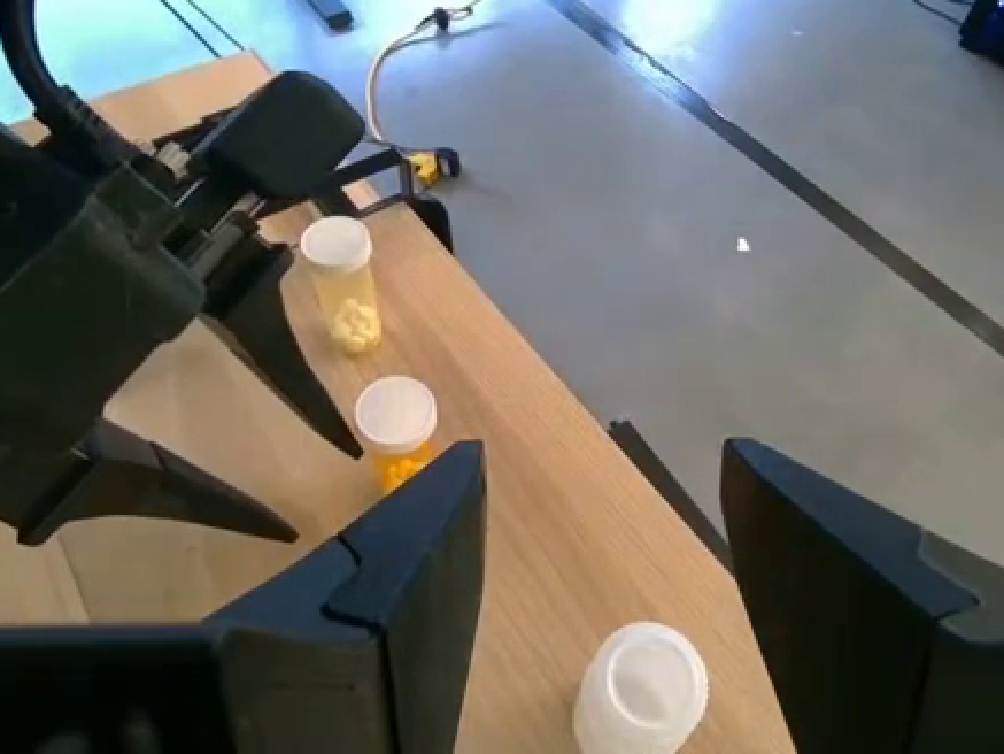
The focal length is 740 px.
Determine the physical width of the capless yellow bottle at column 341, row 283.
0.023 metres.

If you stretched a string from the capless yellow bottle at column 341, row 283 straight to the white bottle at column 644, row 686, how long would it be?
0.185 metres.

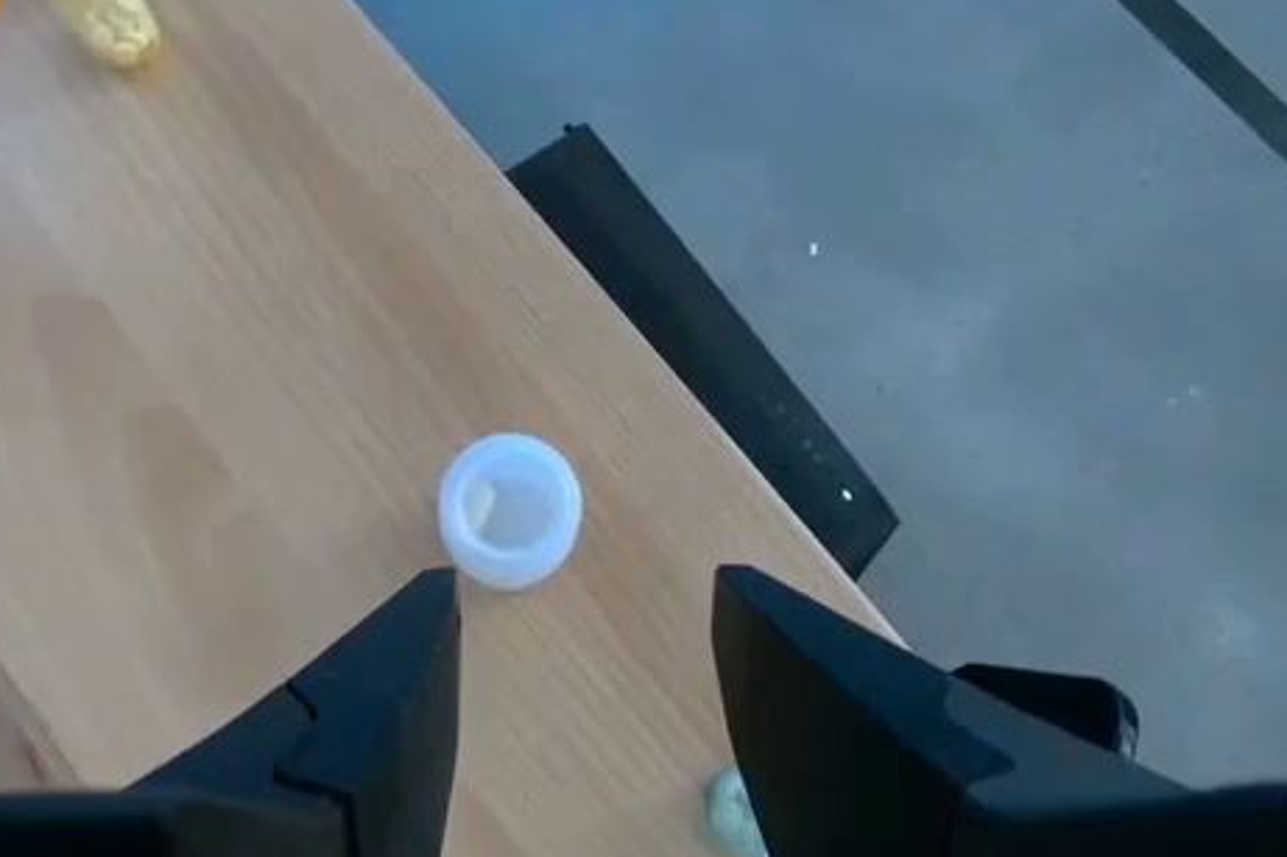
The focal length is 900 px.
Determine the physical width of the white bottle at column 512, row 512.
0.032 metres.

